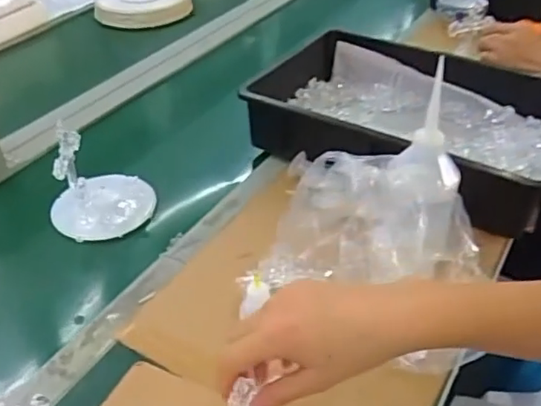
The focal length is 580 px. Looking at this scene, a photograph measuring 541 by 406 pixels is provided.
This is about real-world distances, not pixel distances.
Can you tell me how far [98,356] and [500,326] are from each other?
37.0cm

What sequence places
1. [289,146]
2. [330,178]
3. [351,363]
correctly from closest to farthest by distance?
[351,363]
[330,178]
[289,146]

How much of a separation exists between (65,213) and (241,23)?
70.3 centimetres

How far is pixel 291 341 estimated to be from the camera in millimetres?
365

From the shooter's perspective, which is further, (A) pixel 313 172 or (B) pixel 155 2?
(B) pixel 155 2

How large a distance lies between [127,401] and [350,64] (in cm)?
64.7

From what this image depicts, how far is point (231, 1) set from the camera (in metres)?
1.943

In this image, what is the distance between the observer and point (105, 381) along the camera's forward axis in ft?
1.753

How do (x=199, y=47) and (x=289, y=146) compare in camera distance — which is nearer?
(x=289, y=146)

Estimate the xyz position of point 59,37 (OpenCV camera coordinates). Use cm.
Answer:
(-46.9, -36.8, 129.0)

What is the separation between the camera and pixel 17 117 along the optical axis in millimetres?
1294

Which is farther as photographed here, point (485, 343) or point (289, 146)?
point (289, 146)

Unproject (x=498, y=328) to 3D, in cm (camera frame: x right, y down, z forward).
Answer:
(14.6, 8.0, 37.7)

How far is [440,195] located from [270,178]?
27.1 cm

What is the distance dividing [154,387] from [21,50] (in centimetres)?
97.4

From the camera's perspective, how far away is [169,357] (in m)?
0.553

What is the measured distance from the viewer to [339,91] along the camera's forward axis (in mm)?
929

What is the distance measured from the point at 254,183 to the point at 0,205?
35.9 cm

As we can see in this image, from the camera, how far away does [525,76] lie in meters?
0.830

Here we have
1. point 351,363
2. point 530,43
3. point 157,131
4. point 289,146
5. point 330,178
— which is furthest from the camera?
point 157,131

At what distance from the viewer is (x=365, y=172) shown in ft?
1.833

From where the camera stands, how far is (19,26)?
3.956 ft

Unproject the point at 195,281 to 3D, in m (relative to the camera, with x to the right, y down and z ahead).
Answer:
(-0.082, 0.085, 0.629)
